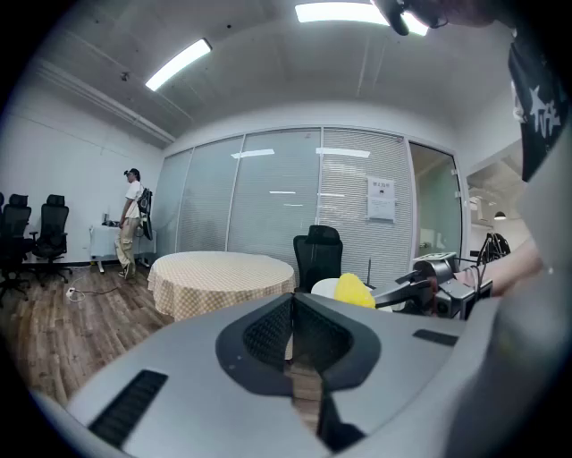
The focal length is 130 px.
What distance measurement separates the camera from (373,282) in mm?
1236

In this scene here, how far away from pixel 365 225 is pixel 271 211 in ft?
3.431

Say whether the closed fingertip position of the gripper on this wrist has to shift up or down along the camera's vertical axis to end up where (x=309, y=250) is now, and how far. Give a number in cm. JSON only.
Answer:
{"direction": "down", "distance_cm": 14.1}

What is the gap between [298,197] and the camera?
148.1 centimetres

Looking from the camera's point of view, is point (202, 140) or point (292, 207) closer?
point (292, 207)

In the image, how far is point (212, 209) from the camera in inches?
67.75

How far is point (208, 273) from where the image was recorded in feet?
2.186

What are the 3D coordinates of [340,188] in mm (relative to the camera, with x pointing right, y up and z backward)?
(572, 446, -1385)

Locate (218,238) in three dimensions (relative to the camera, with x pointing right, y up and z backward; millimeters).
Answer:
(-917, -124, -1666)

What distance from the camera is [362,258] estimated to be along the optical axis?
1288 mm

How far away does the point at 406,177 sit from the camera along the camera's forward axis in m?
1.218

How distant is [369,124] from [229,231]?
230.4 cm

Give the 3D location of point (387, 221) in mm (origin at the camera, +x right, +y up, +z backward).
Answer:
(1070, 82, -1253)

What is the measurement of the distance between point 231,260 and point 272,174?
1098mm

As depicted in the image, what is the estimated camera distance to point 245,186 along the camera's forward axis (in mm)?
1634

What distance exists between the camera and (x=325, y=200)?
141.1 centimetres

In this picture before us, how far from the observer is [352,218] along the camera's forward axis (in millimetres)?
1339

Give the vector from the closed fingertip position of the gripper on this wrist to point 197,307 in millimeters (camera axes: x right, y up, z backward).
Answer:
(-388, -275, -345)

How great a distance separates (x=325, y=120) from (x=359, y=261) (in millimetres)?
1808

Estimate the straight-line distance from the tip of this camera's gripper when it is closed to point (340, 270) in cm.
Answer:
126.4

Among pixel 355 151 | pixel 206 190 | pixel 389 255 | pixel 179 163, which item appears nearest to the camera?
pixel 389 255

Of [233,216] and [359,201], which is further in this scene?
[233,216]

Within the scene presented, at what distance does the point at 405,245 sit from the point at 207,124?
355.3 cm

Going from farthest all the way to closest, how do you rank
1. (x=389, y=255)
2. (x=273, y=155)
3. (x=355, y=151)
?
(x=273, y=155)
(x=355, y=151)
(x=389, y=255)

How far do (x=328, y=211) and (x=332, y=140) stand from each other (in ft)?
2.964

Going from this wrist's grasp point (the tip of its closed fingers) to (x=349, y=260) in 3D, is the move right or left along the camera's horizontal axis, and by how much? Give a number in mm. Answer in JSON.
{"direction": "right", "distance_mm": 632}

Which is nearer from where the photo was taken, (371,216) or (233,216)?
(371,216)
